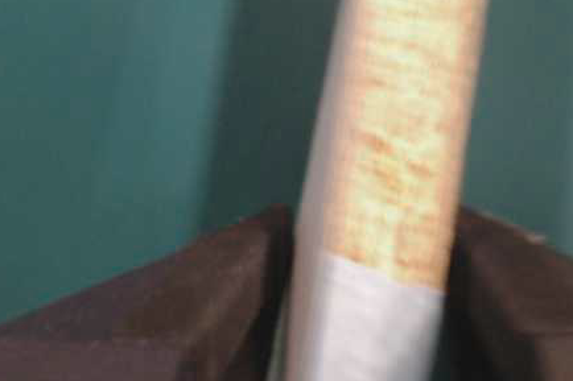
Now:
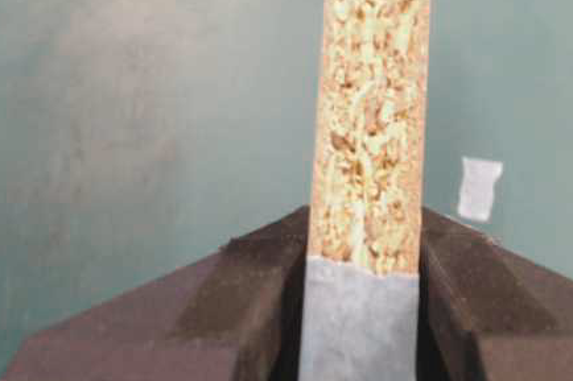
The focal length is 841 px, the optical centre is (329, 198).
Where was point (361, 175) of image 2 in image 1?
moved
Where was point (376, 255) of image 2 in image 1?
moved
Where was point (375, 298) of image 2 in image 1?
moved
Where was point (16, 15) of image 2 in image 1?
out of view
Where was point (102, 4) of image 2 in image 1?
out of view
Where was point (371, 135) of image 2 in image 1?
moved
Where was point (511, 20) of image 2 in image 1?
out of view
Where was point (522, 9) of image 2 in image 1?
out of view
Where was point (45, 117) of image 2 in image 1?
out of view
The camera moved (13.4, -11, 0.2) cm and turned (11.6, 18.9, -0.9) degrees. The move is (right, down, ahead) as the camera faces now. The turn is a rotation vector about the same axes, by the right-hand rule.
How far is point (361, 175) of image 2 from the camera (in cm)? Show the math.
In image 1: it moved, so can't triangulate
Depth ~ 11.8 cm
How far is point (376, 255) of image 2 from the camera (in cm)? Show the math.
In image 1: it moved, so can't triangulate
Depth ~ 11.7 cm
